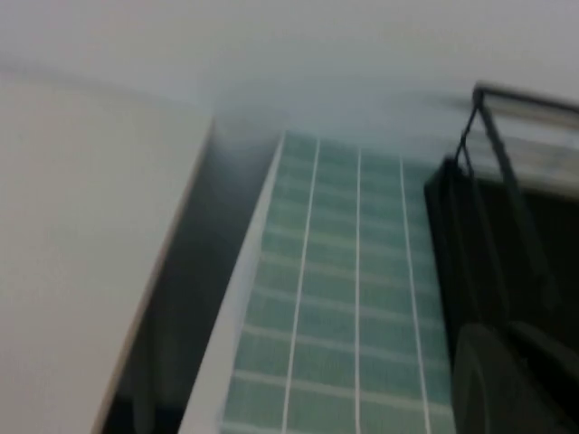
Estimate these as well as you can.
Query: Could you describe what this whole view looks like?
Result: The image is dim and blurry, with a green surface crossed by pale grid lines running through the middle. A large plain pale surface fills the left side, next to a dark gap, and a pale wall is at the back. On the right there is a black object with a dark bar-like frame, and part of something dark shows in the lower right corner.
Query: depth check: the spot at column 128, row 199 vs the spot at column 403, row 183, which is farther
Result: The spot at column 403, row 183
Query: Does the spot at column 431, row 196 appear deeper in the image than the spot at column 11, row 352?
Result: Yes
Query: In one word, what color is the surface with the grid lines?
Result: Green
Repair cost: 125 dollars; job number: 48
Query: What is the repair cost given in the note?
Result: The repair cost is 125 dollars.
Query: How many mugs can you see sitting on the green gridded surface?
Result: None
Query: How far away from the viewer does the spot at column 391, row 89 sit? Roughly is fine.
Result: About 65 cm
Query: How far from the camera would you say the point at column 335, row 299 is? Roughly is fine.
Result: About 49 cm
